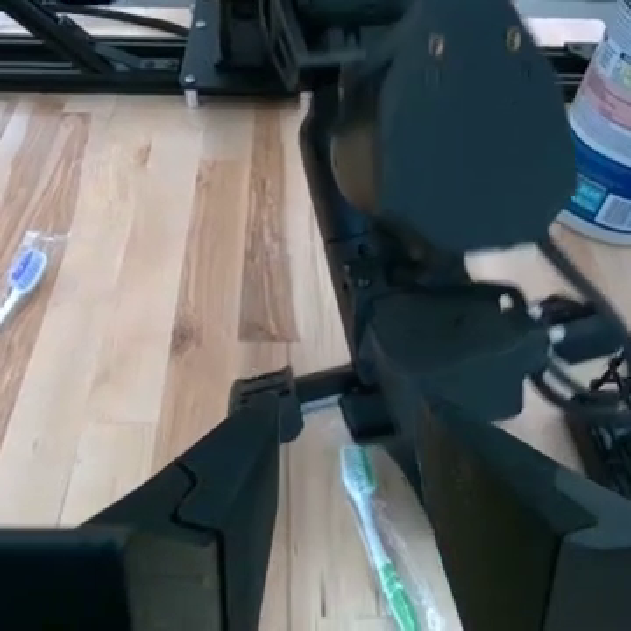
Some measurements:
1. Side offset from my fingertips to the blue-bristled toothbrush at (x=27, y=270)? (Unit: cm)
Left by 19.1 cm
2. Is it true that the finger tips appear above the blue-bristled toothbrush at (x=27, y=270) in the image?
No
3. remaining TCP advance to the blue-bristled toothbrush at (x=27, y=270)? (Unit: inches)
10.7 in
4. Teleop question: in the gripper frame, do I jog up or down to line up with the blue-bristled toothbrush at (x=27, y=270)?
Down
